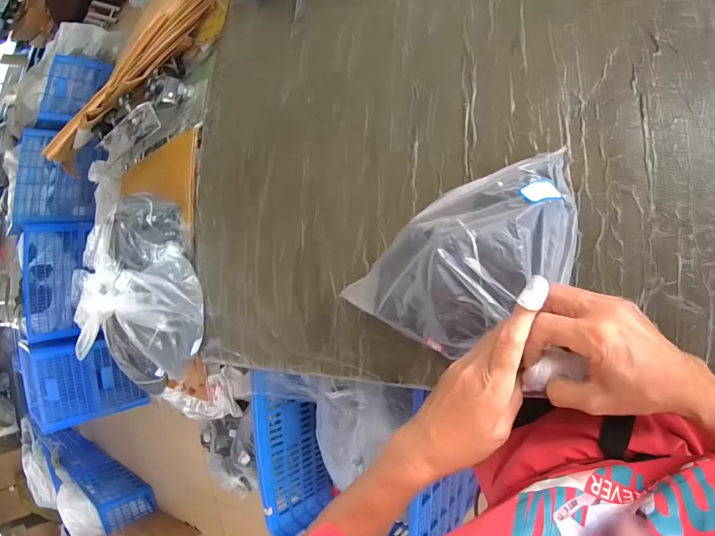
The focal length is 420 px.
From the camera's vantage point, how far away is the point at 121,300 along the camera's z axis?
0.579m

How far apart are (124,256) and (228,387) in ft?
1.651

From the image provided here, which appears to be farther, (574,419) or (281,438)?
(281,438)

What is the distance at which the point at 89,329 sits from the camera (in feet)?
1.874

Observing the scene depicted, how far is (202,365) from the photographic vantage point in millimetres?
664

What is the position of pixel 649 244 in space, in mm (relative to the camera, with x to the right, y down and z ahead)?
(260, -30, 308)

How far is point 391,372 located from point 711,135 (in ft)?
1.386

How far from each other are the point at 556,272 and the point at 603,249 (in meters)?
0.070

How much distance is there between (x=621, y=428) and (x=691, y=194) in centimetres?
23.9

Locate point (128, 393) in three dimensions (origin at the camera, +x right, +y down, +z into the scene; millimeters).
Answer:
(-1348, 641, 2038)

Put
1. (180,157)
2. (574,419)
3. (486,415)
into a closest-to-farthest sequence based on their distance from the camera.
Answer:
1. (486,415)
2. (574,419)
3. (180,157)

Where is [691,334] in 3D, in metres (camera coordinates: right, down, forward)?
(0.298, 0.051, 0.281)

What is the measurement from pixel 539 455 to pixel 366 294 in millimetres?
237

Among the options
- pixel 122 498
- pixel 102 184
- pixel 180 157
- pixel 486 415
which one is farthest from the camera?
pixel 122 498

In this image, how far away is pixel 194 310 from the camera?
594 millimetres

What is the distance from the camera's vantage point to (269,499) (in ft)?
2.816

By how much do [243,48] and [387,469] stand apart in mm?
661

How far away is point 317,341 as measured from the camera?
503 mm

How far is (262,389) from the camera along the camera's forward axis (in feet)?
2.834

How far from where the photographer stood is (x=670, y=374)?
200 mm

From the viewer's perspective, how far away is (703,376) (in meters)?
0.196

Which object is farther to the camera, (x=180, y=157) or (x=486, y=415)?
(x=180, y=157)
